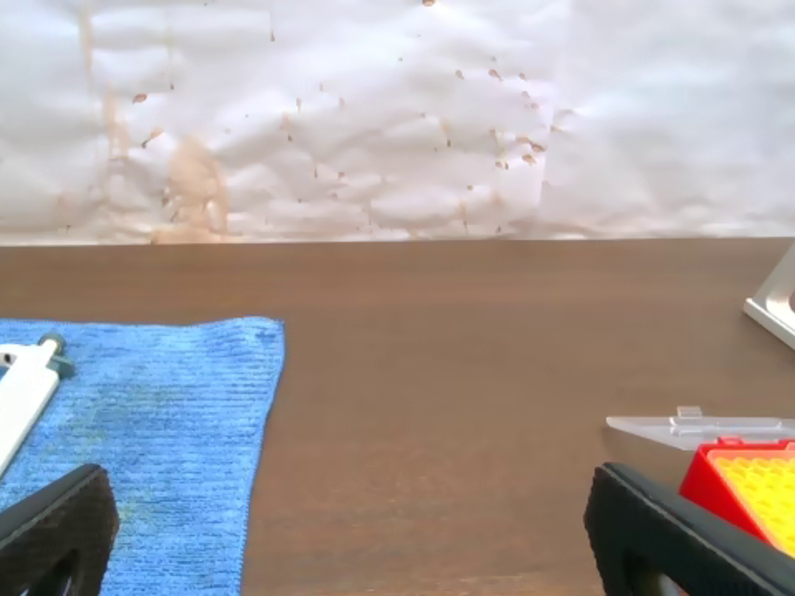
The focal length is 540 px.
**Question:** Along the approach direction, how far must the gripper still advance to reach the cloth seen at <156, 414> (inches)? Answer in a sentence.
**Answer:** In the gripper's forward direction, the gap from the tips to the cloth seen at <156, 414> measures 8.2 in.

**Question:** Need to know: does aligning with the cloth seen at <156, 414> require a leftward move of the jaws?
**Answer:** yes

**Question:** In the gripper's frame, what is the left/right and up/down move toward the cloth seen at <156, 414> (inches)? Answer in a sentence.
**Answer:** To line the gripper up with the cloth seen at <156, 414> in its own frame, it should move 5.3 in left and 6.1 in down.

